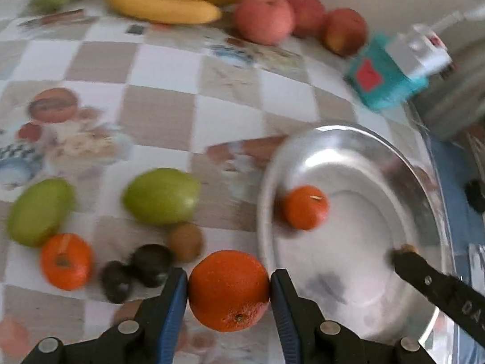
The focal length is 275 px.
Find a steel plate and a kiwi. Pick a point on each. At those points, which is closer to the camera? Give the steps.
Steel plate: at (367, 156), depth ~ 26.1 cm
Kiwi: at (186, 242), depth ~ 17.1 cm
Depths: 17.1 < 26.1
Closer to the camera: kiwi
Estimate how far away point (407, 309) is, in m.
0.223
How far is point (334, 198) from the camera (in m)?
0.244
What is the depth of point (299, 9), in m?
0.288
